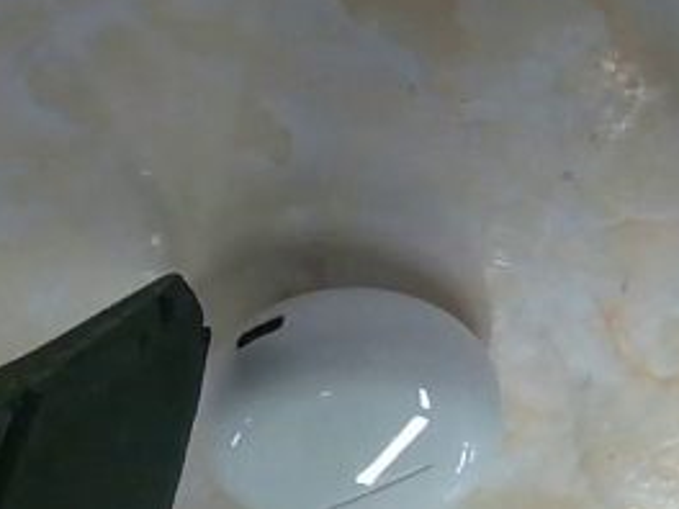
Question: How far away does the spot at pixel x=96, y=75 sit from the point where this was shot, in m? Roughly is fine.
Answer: The spot at pixel x=96, y=75 sits about 0.14 meters away.

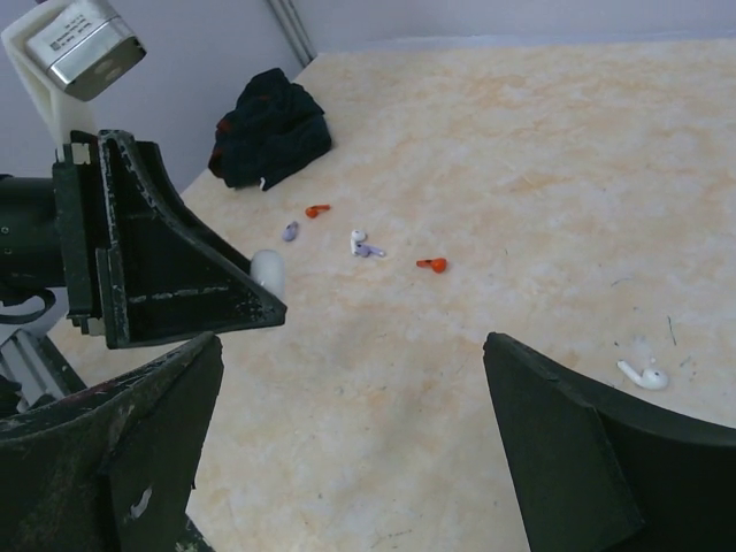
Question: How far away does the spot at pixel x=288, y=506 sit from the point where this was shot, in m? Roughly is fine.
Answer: The spot at pixel x=288, y=506 sits about 0.37 meters away.

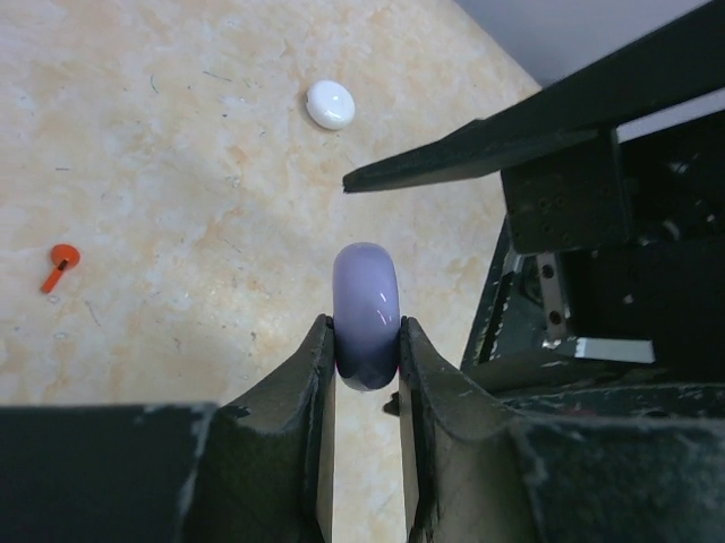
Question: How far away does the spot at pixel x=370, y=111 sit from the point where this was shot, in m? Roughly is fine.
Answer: The spot at pixel x=370, y=111 sits about 0.47 meters away.

